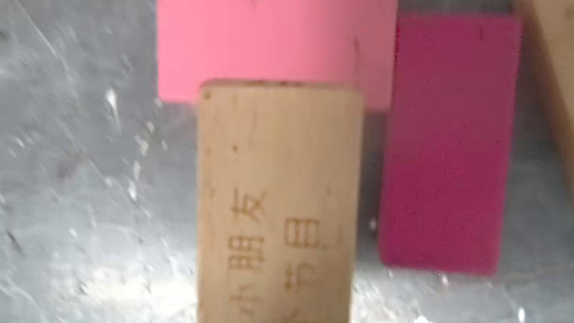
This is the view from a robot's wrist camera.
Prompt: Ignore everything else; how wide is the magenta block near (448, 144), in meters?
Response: about 0.031 m

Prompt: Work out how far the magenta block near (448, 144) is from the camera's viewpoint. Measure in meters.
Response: about 0.123 m

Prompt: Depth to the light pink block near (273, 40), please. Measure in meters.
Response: about 0.125 m

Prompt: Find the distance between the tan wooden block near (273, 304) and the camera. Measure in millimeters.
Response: about 77 mm

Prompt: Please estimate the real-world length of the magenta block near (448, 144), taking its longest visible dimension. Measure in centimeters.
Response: about 6.0 cm

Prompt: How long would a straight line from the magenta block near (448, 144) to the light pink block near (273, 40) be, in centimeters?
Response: about 5.0 cm

